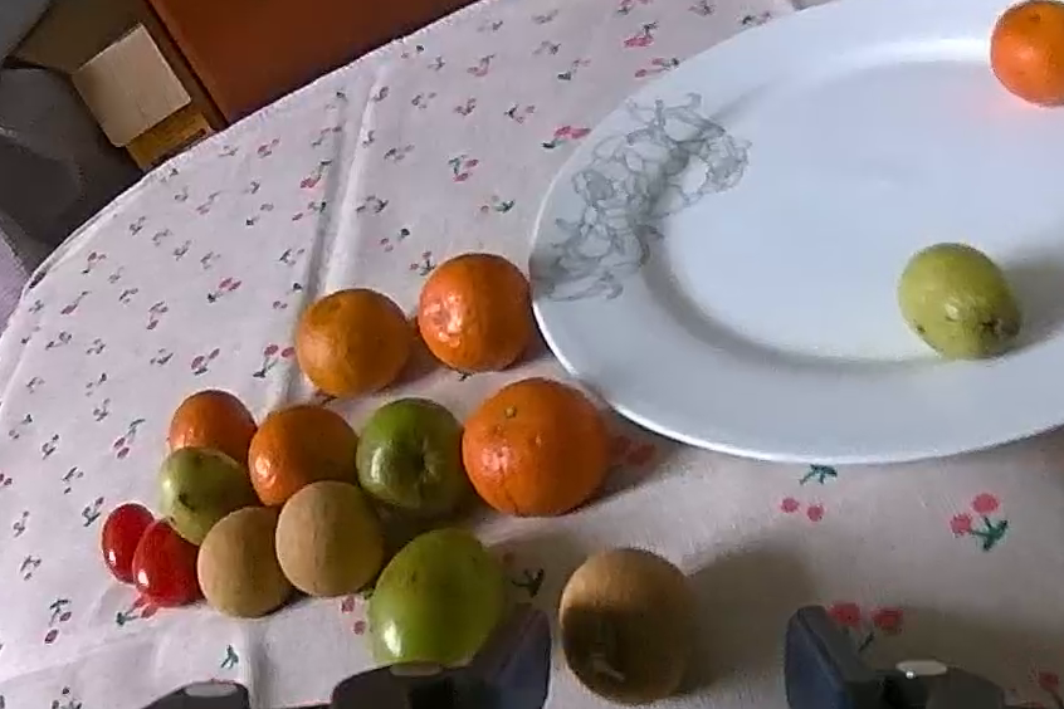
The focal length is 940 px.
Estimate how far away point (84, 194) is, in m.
0.600
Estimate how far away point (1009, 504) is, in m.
0.175
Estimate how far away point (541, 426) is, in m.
0.206
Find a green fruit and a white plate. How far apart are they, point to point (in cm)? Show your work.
Green fruit: pixel (957, 297), depth ~ 18.6 cm
White plate: pixel (733, 229), depth ~ 26.1 cm
Difference in the image plane ~ 4.9 cm
Depth difference = 26.1 - 18.6 = 7.5 cm
Distance = sqrt(difference in the image plane**2 + depth difference**2) = sqrt(4.9**2 + 7.5**2) = 9.0 cm
